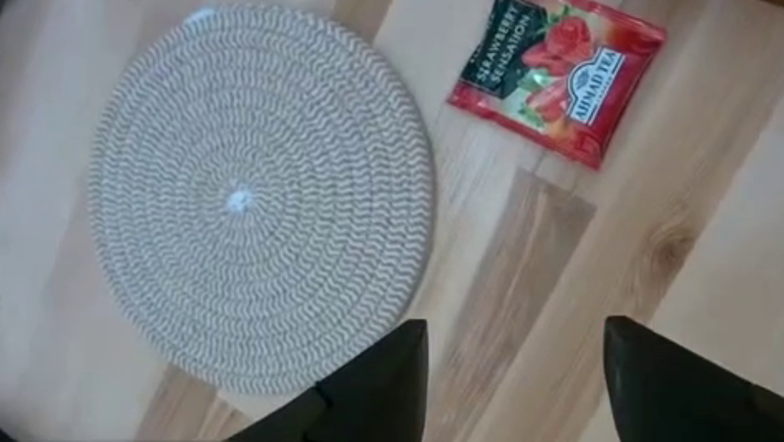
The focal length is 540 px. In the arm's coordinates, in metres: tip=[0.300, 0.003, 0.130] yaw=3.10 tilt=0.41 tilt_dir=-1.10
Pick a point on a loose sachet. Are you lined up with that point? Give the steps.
Loose sachet: at (558, 63)
Where the gripper would land: (557, 295)
Error right in the image ≈ 0.002 m
Error up in the image ≈ 0.100 m
Image right, in the arm's axes = (cos(yaw), sin(yaw)) = (cos(3.10), sin(3.10)) = (-0.999, 0.042)
Image up, in the arm's axes = (-sin(yaw), cos(yaw)) = (-0.042, -0.999)
Move = error right × image right + error up × image up = 0.002 × (-0.999, 0.042) + 0.100 × (-0.042, -0.999) = (-0.006, -0.100) m
Goal = tip + move = (0.300, 0.003) + (-0.006, -0.100) = (0.294, -0.097) m
Distance to move = √((-0.006)² + (-0.100)²) = 0.100 m
Lined up (within 0.02 m)? 0.100 ≥ 0.02, so no
